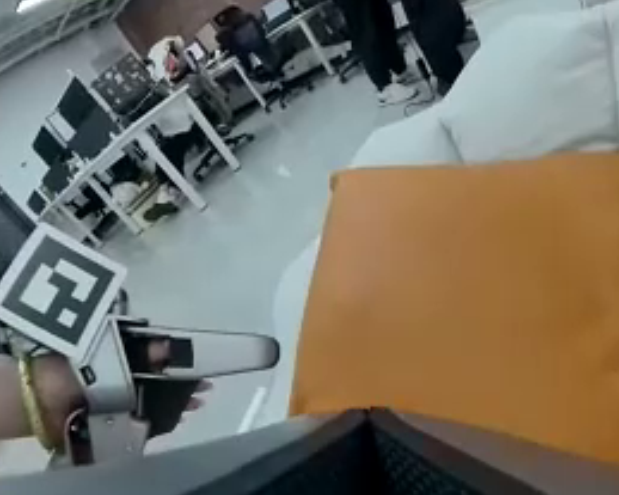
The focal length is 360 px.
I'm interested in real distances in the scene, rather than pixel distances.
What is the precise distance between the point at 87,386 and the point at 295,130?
2.839 meters

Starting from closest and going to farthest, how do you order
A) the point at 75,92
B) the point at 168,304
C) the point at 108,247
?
the point at 168,304 → the point at 75,92 → the point at 108,247

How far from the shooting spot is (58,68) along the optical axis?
477.7 cm

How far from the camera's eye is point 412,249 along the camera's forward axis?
0.358 metres

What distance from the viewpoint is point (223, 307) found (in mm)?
1451

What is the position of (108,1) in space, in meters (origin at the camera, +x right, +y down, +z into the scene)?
(-3.347, -3.837, 4.922)

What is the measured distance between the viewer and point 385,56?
1.941 meters

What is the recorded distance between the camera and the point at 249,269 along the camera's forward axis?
1553mm

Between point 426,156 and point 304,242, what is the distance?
1007 mm

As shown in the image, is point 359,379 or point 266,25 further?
point 266,25

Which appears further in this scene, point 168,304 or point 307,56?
point 307,56

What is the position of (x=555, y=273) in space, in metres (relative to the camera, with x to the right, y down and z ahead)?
(0.205, 0.024, 0.260)

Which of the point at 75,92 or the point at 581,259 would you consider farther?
the point at 75,92

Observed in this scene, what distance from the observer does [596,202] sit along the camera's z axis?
0.853ft

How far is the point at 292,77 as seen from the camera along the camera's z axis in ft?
15.002

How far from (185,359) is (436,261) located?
0.236m

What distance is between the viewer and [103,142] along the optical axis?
253.2 centimetres

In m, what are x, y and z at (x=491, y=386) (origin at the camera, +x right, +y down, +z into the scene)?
(0.142, 0.114, 0.257)

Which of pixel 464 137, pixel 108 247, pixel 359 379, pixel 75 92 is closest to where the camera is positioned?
pixel 359 379

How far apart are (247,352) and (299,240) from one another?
1220 millimetres

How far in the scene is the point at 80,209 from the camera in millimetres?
4744

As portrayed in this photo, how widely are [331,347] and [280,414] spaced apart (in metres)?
0.193

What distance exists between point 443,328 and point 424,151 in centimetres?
26.1
